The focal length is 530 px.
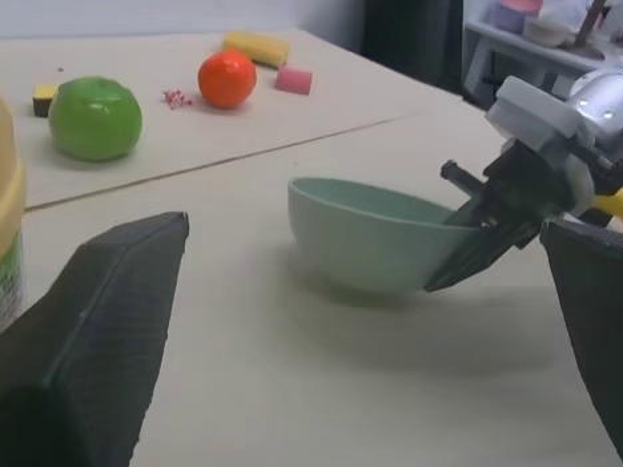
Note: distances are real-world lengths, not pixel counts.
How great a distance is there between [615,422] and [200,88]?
0.56 m

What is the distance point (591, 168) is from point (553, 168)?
1.12 inches

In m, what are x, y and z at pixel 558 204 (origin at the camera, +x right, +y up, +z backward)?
(0.150, 0.018, -0.313)

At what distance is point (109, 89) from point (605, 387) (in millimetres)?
422

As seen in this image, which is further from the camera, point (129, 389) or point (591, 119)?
point (591, 119)

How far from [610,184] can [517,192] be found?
0.06 metres

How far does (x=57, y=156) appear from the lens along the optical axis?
436 mm

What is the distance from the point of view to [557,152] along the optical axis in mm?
299

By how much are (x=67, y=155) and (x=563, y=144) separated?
1.241 ft

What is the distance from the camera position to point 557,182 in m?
0.31

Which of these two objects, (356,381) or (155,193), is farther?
(155,193)

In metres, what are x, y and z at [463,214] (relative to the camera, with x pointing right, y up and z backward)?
(0.097, 0.012, -0.333)

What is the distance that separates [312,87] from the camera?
74.1cm

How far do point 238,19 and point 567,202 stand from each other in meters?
0.70

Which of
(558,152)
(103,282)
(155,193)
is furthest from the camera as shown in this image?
(155,193)

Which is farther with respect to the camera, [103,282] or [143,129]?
[143,129]

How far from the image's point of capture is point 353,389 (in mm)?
296

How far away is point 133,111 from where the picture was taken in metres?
0.43

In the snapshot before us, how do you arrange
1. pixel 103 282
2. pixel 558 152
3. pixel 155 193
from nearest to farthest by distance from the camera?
pixel 103 282
pixel 558 152
pixel 155 193

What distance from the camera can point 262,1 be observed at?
0.87 metres

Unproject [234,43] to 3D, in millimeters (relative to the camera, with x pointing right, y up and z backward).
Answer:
(-113, 282, -765)

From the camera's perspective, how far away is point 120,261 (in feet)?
0.23

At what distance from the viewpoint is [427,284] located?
13.14 inches
